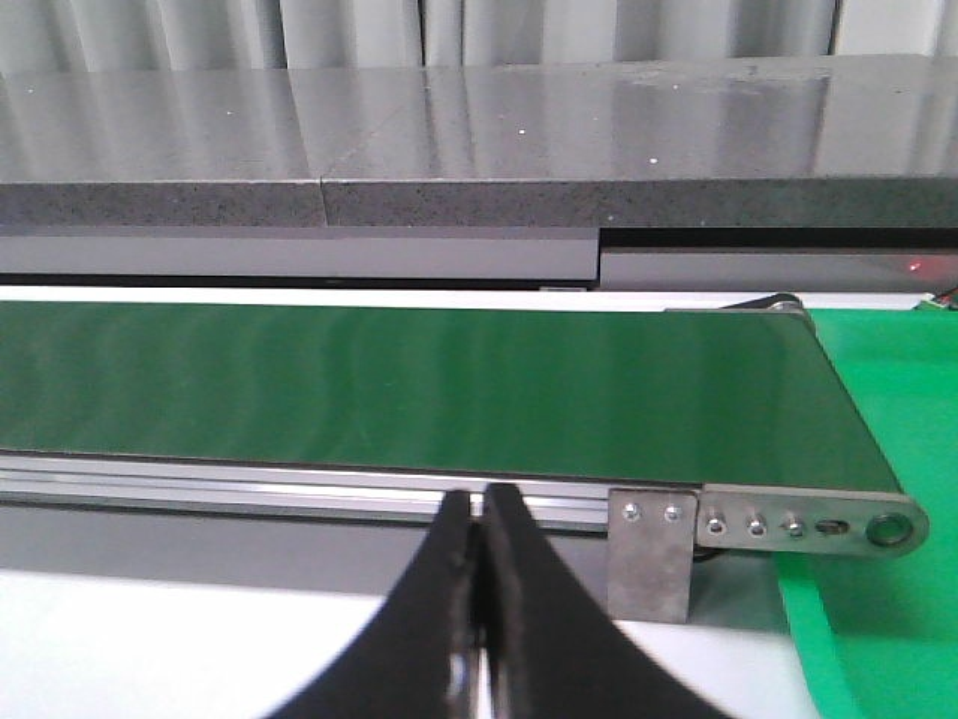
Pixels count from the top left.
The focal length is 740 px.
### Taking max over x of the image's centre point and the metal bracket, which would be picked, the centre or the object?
the object

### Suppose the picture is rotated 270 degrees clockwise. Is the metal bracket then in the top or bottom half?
top

